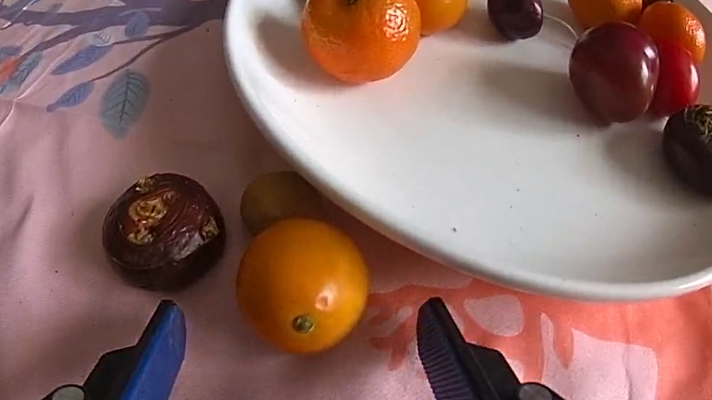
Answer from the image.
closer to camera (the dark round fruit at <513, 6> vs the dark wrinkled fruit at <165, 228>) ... The dark wrinkled fruit
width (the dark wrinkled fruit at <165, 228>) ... 37 mm
